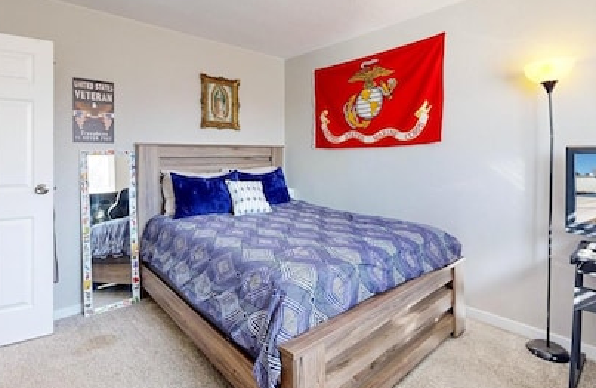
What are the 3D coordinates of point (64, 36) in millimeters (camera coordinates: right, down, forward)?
(-1760, -1192, 2766)

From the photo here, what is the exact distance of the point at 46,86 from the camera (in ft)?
7.96

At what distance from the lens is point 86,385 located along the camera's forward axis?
190 cm

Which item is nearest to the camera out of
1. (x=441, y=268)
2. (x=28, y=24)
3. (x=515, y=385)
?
(x=515, y=385)

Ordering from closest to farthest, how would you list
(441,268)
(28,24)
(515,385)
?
(515,385) → (441,268) → (28,24)

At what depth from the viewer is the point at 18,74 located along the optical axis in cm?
235

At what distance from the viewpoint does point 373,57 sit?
10.6 feet

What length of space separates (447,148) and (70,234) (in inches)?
120

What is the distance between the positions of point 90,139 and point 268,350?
2.39 meters

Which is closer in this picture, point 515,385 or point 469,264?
point 515,385

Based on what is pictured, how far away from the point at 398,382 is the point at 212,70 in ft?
10.3

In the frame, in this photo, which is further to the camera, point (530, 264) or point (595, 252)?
point (530, 264)

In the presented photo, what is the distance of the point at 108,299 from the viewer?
2958 millimetres

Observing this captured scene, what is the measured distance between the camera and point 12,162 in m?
2.35

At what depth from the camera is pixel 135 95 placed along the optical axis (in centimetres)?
311

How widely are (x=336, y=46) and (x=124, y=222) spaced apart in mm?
2611

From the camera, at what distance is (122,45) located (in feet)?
9.94

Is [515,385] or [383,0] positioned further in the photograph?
[383,0]

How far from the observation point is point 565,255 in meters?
2.20

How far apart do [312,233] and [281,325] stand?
97 centimetres

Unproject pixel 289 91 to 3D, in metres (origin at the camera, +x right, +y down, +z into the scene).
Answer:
(-0.09, -1.21, 4.18)

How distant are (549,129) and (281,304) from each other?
2060mm

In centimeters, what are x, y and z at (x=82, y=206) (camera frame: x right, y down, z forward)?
(-170, 10, 288)
